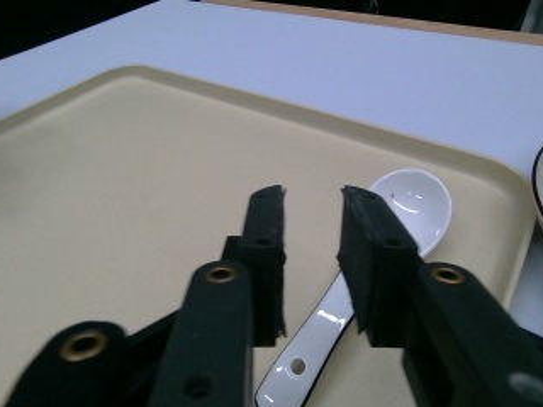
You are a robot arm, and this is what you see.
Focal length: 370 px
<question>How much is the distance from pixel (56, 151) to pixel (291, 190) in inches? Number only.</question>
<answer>7.6</answer>
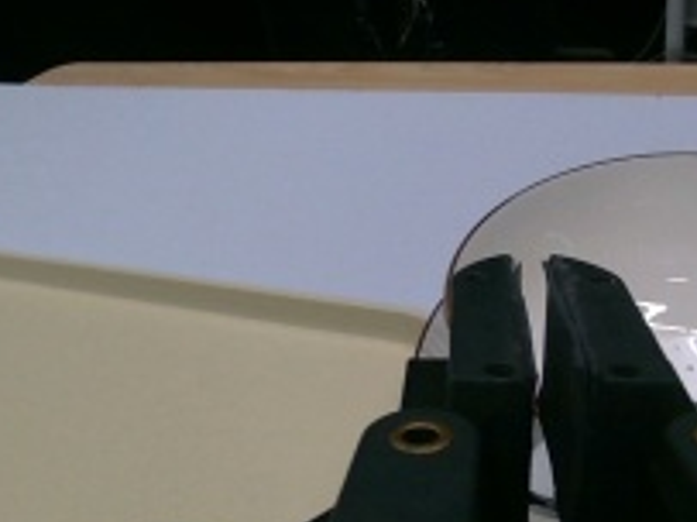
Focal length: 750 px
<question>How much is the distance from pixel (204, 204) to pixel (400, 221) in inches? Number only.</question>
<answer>4.7</answer>
